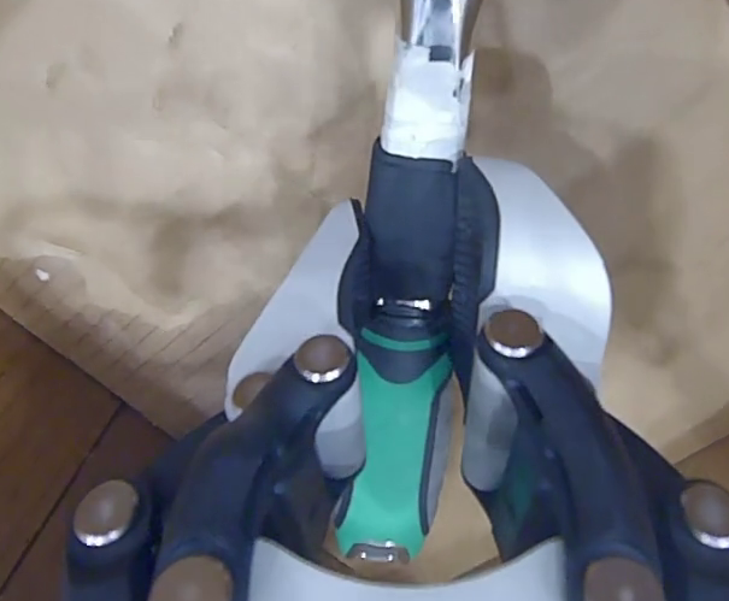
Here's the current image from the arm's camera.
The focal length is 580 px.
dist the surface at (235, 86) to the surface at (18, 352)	10.9 cm
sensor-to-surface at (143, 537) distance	7.6 cm
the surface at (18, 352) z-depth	19.5 cm
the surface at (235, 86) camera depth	14.8 cm
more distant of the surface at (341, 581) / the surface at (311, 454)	The surface at (311, 454)
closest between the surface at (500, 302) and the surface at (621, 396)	The surface at (500, 302)
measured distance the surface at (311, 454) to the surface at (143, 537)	2.2 cm
